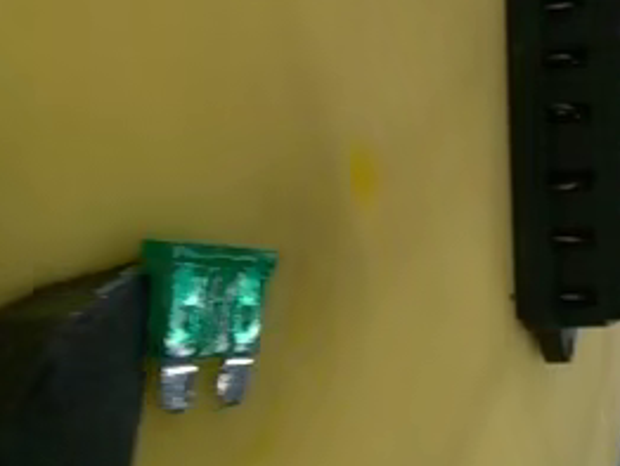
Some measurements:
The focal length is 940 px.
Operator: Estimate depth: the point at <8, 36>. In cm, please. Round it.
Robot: 8 centimeters
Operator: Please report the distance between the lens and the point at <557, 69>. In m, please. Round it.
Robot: 0.25 meters
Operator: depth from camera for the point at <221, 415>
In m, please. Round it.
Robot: 0.11 meters
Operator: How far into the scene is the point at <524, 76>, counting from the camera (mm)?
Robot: 247 millimeters
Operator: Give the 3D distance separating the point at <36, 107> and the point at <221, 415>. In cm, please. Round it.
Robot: 4 centimeters
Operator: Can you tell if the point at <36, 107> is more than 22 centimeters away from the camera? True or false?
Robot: false
